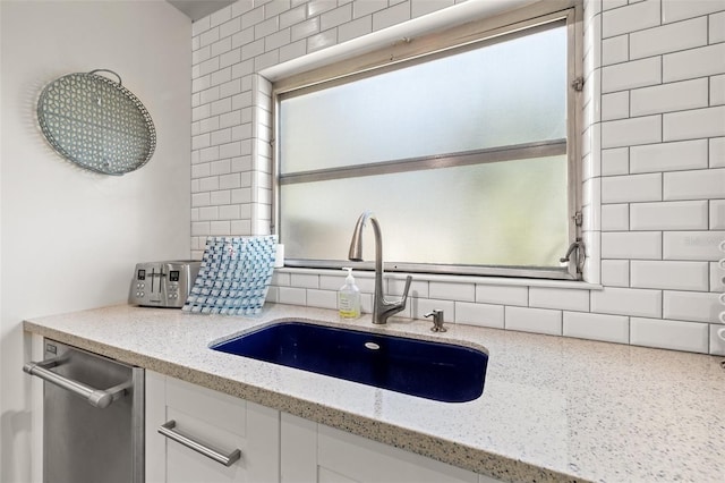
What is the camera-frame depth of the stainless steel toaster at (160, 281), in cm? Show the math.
Edge pixels: (131, 282), (194, 282)
Actual span parallel to the image plane ≈ 25.7 cm
Span in pixels = 194 − 131 = 63 px
Focal length ≈ 340 px
Distance from the camera = focal length × actual span ÷ span in pixels = 340 × 25.7 ÷ 63 = 138.7 cm
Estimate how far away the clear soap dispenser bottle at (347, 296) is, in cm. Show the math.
Edge pixels: (349, 267), (349, 318)
Actual span parallel to the image plane ≈ 17.9 cm
Span in pixels = 318 − 267 = 51 px
Distance from the camera = focal length × actual span ÷ span in pixels = 340 × 17.9 ÷ 51 = 119.3 cm
